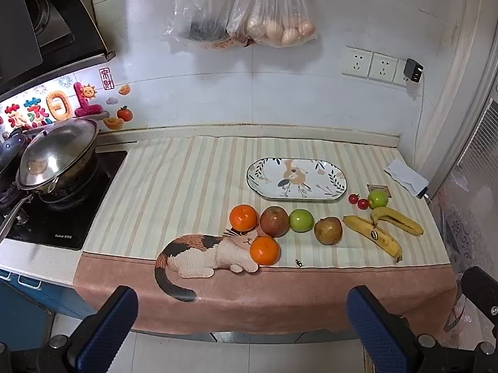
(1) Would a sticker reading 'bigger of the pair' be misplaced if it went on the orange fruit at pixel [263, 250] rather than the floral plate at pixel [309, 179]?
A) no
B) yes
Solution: B)
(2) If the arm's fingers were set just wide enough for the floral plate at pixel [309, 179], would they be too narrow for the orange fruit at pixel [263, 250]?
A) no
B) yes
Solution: A)
